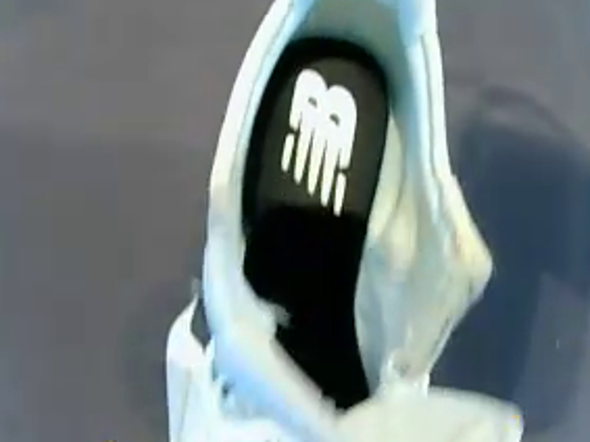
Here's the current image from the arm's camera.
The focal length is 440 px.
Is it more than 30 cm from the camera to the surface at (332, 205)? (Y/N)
N
